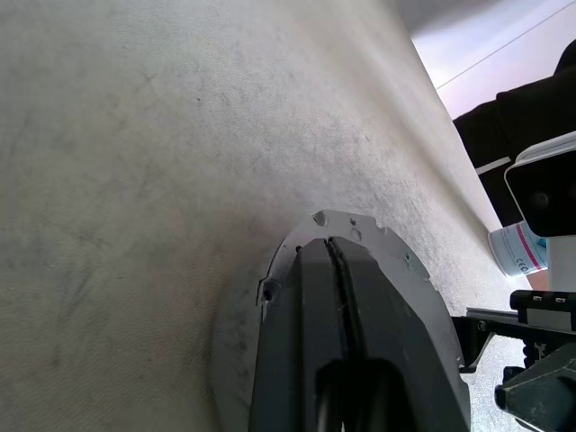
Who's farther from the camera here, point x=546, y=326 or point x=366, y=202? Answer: Point x=366, y=202.
